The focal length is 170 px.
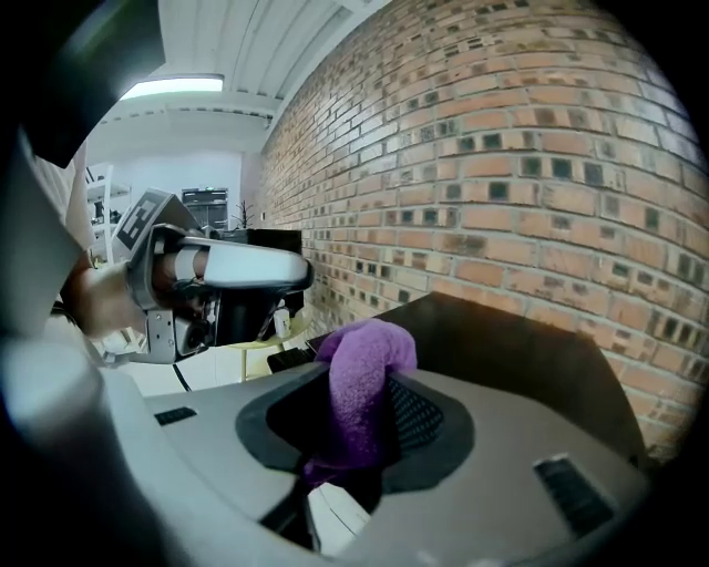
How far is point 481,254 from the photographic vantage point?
12.94 inches

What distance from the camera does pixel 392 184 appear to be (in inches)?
18.91

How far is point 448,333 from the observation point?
22.7cm

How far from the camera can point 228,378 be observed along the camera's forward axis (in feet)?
3.562

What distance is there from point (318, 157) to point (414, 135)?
60.6 cm

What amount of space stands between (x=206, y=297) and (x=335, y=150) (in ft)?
2.726

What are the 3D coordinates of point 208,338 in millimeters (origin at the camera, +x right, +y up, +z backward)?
(-146, -59, -129)

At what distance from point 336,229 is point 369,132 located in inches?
16.91

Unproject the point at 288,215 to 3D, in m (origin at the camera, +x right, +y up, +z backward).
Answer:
(-0.534, 0.505, -1.225)

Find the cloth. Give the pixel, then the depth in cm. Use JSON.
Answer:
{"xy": [365, 364], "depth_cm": 8.6}

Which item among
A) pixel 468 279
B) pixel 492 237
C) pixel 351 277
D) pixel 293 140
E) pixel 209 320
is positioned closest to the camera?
pixel 209 320

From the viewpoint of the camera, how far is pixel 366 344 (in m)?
0.095

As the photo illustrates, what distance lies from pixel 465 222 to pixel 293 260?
0.401 m

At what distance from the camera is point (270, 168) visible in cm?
157.3

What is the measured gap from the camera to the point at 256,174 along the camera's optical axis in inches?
90.52

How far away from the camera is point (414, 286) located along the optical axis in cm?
48.3

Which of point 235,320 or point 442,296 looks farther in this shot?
point 442,296

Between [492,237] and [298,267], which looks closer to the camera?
[298,267]
